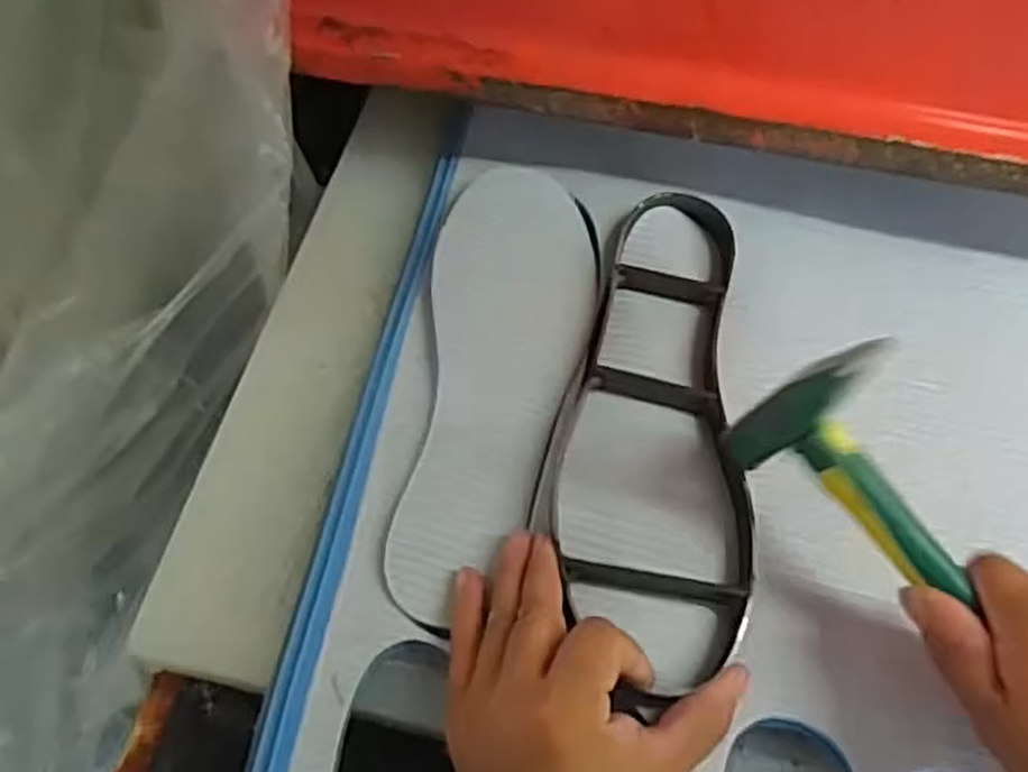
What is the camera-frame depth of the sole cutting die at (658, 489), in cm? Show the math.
Edge pixels: (628, 213), (658, 714)
True size across the view ≈ 25.2 cm
Size in the image = √((658 - 628)² + (714 - 213)²) = 502 px
Focal length ≈ 880 px
Distance = focal length · true size / size in the image = 880 · 25.2 / 502 = 44.2 cm
